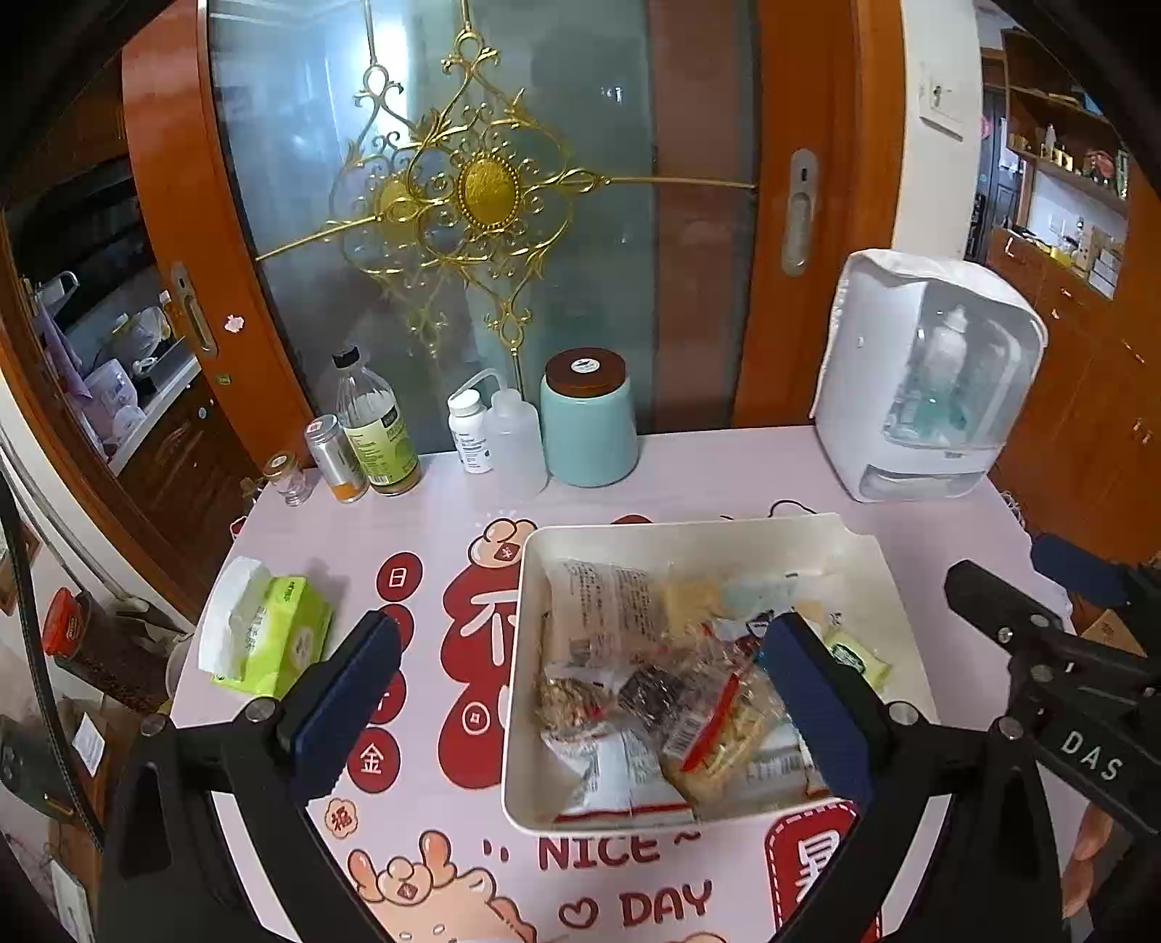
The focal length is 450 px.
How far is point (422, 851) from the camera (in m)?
0.257
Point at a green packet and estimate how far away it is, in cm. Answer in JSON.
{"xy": [288, 629], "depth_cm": 33.7}
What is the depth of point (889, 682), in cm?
28.3
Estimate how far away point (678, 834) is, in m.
0.264
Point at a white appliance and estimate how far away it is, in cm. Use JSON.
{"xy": [933, 345], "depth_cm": 34.1}
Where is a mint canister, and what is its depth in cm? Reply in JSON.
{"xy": [586, 394], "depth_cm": 44.7}
